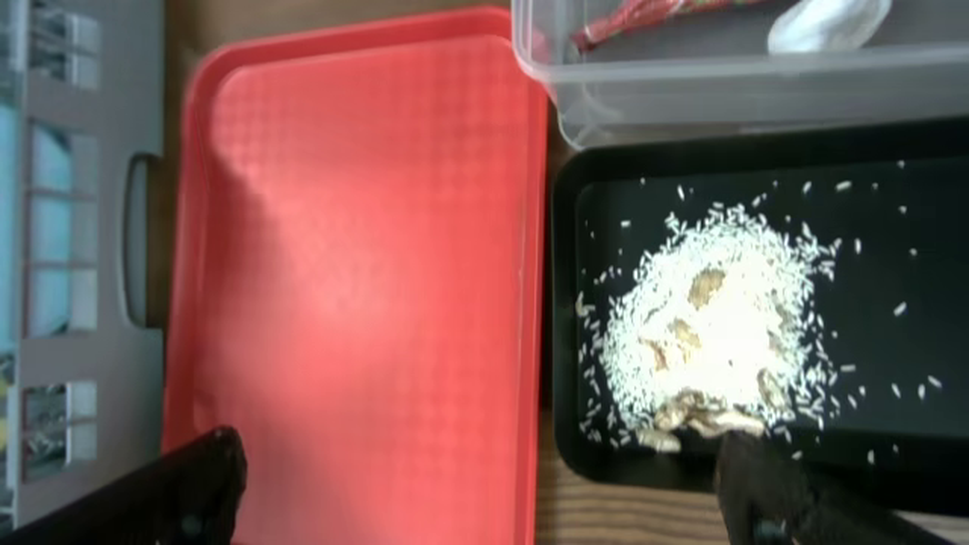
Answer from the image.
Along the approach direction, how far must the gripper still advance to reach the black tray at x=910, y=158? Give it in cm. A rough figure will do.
19
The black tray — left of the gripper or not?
No
